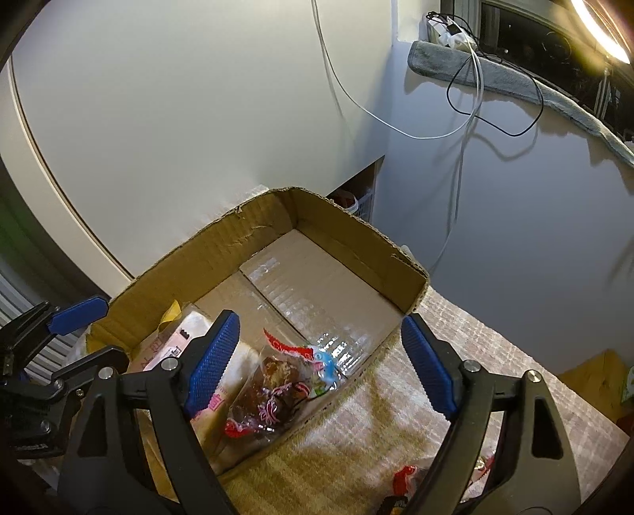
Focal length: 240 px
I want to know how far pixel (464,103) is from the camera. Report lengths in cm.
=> 36.5
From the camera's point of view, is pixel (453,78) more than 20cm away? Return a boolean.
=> True
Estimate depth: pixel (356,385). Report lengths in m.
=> 0.169
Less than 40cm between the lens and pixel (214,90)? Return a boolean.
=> True
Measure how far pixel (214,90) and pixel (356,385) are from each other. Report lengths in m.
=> 0.331
